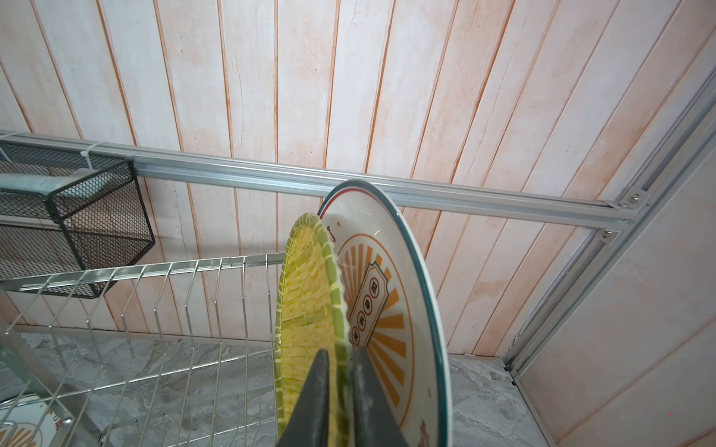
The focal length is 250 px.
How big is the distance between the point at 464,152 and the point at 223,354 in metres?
0.578

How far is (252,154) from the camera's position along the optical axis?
38.4cm

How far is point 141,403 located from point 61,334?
25.5 cm

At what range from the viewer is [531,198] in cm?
38.5

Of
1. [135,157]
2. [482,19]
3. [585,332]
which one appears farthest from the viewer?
[585,332]

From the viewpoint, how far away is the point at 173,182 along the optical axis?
40.3cm

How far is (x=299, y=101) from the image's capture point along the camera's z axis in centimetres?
35.1

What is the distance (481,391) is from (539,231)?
32.8cm

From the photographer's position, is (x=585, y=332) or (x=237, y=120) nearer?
(x=237, y=120)

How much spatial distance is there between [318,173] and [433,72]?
20.2cm

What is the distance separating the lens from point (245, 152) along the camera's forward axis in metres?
0.382

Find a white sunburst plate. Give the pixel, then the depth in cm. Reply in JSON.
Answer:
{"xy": [391, 302], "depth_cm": 14.7}

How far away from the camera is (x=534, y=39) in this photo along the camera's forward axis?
0.313 metres

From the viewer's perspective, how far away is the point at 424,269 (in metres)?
0.101

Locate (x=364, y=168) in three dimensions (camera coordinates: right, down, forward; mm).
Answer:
(38, -76, 398)

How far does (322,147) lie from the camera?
381 mm

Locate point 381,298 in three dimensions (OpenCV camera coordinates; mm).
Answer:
(26, 47, 158)

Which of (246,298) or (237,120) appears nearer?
(237,120)
